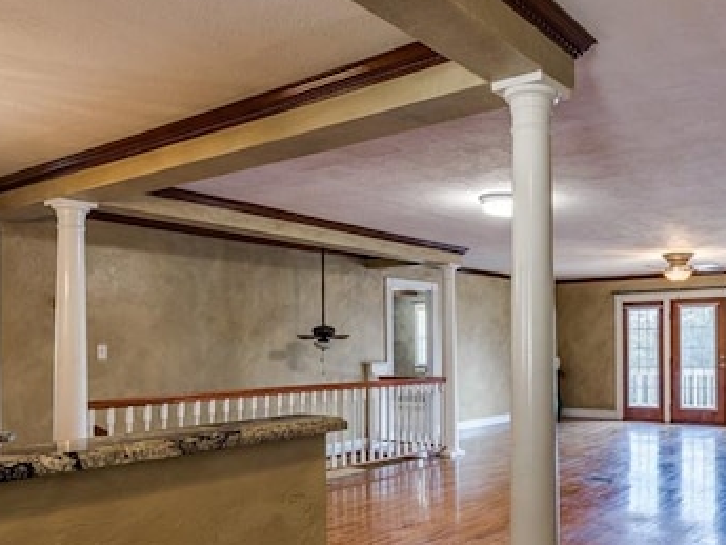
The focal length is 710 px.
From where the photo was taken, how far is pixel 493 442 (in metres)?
8.93

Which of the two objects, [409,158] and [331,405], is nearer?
[409,158]

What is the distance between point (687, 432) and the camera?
9.28m

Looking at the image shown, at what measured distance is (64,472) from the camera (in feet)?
4.32

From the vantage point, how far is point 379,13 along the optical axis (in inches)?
86.8

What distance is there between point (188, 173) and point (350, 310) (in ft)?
15.3

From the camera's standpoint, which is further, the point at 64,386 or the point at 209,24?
the point at 64,386

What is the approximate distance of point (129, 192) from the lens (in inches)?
185

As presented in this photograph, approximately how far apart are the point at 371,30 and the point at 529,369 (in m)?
1.38

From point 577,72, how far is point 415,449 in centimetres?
558

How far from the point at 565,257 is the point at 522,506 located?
21.9 feet

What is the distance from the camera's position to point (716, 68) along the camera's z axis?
2.92 m

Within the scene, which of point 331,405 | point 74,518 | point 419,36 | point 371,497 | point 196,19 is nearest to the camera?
point 74,518

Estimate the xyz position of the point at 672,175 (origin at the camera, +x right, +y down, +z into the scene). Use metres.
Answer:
(2.08, -0.65, 4.65)

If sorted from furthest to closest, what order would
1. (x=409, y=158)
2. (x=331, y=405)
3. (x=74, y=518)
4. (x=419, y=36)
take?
(x=331, y=405) > (x=409, y=158) > (x=419, y=36) > (x=74, y=518)

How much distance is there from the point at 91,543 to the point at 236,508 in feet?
1.06

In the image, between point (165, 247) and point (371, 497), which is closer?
point (371, 497)

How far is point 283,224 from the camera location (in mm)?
6340

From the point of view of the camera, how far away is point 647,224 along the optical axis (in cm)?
638

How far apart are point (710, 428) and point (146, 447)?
10.1m

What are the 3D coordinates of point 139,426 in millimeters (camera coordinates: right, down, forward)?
(-1764, 1255, 5938)

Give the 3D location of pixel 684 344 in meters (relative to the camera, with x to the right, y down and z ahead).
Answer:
(5.04, 1.10, 10.53)

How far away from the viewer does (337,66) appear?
312cm
